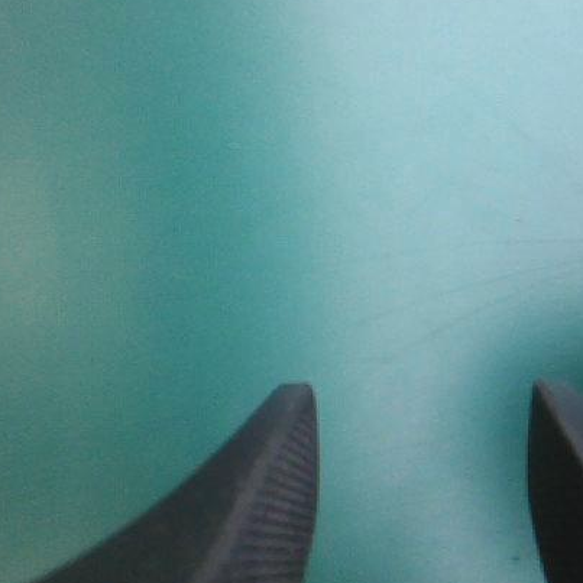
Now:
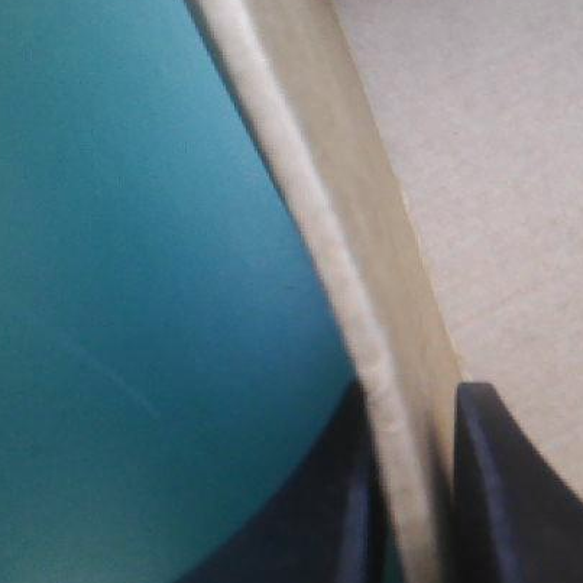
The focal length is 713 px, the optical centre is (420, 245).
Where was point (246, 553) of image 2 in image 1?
on the gripper
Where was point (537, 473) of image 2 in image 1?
on the gripper
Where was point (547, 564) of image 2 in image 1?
on the gripper
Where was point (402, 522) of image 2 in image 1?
moved
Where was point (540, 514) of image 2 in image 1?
on the gripper
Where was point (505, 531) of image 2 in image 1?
on the gripper
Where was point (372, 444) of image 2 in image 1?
on the gripper
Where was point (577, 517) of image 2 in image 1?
on the gripper
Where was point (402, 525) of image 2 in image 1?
moved
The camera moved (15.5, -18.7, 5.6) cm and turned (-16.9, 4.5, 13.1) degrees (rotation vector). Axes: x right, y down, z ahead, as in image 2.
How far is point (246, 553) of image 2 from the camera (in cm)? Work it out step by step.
Same point in image 1: it moves with the camera, so can't triangulate
Estimated depth ≈ 7.1 cm
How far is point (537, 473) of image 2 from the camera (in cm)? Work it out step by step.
Same point in image 1: it moves with the camera, so can't triangulate
Estimated depth ≈ 8.7 cm
